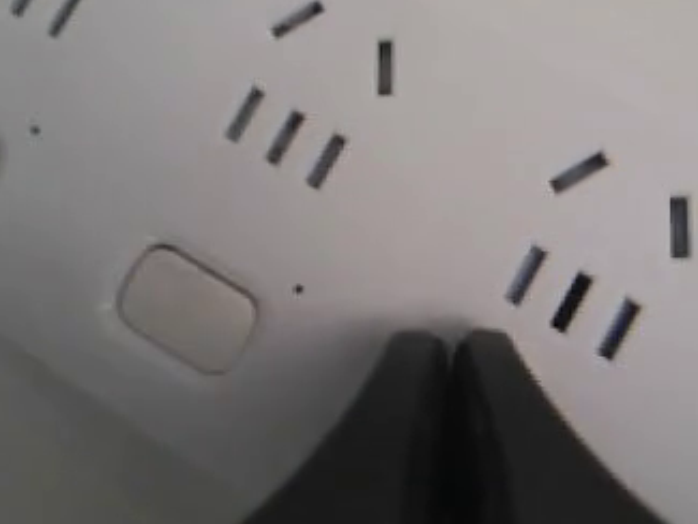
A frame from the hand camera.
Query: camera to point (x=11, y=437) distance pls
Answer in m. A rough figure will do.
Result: Close to 0.17 metres.
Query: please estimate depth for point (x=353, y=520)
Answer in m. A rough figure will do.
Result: The camera is 0.08 metres from point (x=353, y=520).
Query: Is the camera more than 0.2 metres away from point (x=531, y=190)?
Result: No
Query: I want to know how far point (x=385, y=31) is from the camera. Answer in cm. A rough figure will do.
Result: About 13 centimetres.
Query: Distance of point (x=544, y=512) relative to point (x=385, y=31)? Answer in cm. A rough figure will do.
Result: ~7 centimetres
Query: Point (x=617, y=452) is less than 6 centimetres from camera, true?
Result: No
